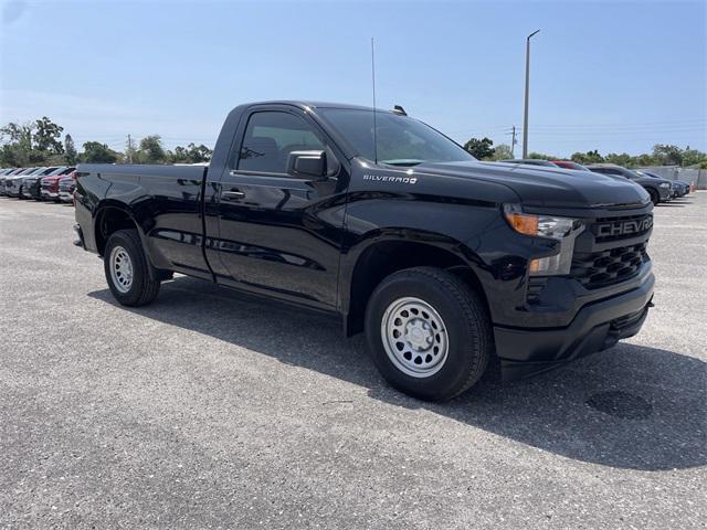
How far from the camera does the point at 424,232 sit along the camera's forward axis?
11.3 ft

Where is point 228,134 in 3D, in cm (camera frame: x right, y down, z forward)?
(-106, -111, 484)

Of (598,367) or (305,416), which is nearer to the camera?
(305,416)

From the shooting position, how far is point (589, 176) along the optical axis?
3699 mm

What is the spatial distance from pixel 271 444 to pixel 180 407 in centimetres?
79

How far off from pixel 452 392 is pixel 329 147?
1.87 metres

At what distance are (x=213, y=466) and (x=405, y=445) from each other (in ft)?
3.35

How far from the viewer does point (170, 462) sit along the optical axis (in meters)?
2.96

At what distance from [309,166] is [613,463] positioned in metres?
2.51

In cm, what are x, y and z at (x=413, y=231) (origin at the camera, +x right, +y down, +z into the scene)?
(37, -21, 349)

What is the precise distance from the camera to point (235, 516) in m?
2.52

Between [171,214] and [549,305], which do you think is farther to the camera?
[171,214]

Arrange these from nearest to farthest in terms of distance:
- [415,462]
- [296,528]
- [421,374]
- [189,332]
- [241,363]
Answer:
1. [296,528]
2. [415,462]
3. [421,374]
4. [241,363]
5. [189,332]

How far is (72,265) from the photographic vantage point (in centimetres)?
862

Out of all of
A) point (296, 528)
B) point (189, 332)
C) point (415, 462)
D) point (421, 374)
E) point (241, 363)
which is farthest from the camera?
point (189, 332)

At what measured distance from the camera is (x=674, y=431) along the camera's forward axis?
10.7 feet

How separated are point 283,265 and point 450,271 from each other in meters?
1.34

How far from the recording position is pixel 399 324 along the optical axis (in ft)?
12.2

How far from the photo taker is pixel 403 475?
2832 mm

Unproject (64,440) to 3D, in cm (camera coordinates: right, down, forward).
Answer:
(-161, 98, 319)

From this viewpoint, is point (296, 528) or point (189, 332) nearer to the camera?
point (296, 528)

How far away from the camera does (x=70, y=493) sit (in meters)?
2.68

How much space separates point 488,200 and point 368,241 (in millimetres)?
854
